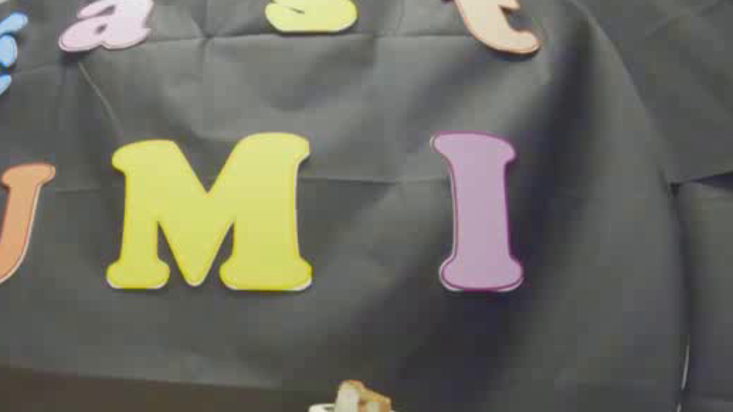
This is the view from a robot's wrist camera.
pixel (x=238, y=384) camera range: 659 millimeters.
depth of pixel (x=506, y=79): 871 millimeters.
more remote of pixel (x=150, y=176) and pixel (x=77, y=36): Pixel (x=77, y=36).
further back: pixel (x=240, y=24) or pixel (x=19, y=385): Pixel (x=240, y=24).
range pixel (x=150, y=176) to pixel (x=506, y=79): 705 millimeters.
